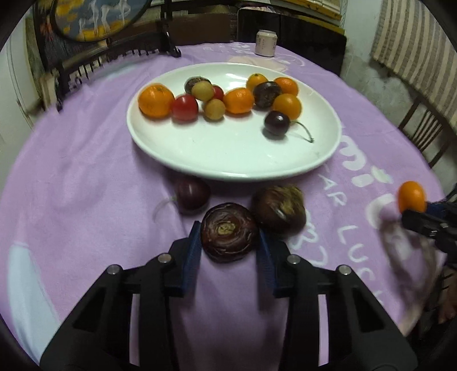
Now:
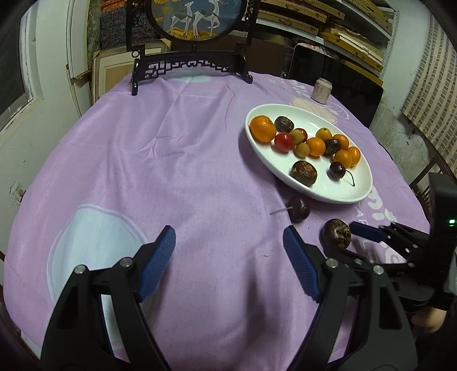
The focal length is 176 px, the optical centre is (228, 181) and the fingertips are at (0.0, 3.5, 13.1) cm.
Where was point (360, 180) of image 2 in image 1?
[322, 131]
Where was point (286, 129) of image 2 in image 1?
[189, 90]
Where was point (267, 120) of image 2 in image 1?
[155, 88]
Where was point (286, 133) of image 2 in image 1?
[187, 95]
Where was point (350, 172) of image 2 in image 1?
[301, 123]
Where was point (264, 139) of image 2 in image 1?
[156, 112]
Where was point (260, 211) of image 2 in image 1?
[140, 216]
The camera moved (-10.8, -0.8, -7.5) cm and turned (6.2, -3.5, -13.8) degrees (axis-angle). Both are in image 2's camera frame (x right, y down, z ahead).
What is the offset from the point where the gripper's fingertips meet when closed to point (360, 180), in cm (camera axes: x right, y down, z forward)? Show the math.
Match in image 1: (322, 131)
Lens distortion: too large to triangulate
Depth by eye ≈ 25.1 cm
Right of the camera ≈ 23.6 cm
Down from the camera ≈ -0.1 cm
Offset = (right, down, depth) − fingertips = (23.6, -0.1, 25.1) − (0.0, 3.5, 13.1) = (23.6, -3.6, 12.0) cm
Is that point where the fingertips would close? no
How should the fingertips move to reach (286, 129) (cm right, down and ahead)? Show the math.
Match in image 1: (189, 90)
Lens distortion: large, but it mostly cancels out here
Without the rotation = (189, 90) rotated by (-6.2, 3.5, 13.8) degrees = (221, 108)
Disparity in x = 221 − 286 = -65 px
Pixels from centre = 221 − 228 = -7 px
Depth = (focal length × move right − pixels from centre × move ahead) ÷ disparity = (176 × (-10.8) − (-7) × (-7.5)) ÷ (-65) = (-1900.8 − 52.5) ÷ (-65) = -1953.3 ÷ (-65) = 30.1 cm
Right of the camera ≈ 10.5 cm
Down from the camera ≈ -9.5 cm
Offset = (right, down, depth) − fingertips = (10.5, -9.5, 30.1) − (0.0, 3.5, 13.1) = (10.5, -13.0, 17.0) cm
Is that point where the fingertips would close? no
